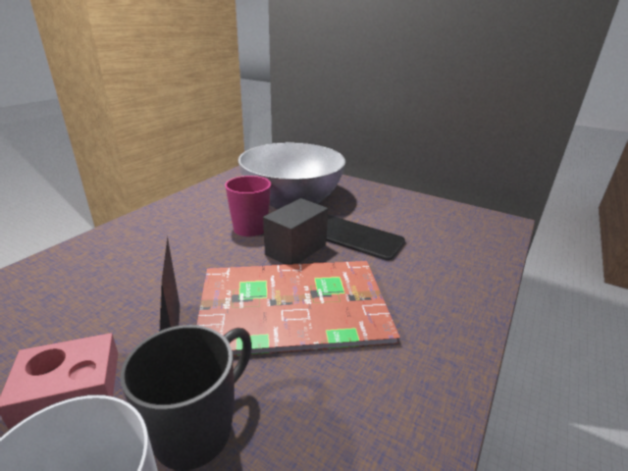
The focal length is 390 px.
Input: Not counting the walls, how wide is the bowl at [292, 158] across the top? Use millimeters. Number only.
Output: 198
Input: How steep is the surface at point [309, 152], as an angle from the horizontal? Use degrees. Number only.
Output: 79
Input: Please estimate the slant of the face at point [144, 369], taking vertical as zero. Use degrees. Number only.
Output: 2
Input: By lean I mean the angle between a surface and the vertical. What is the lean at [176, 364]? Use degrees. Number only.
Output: 4
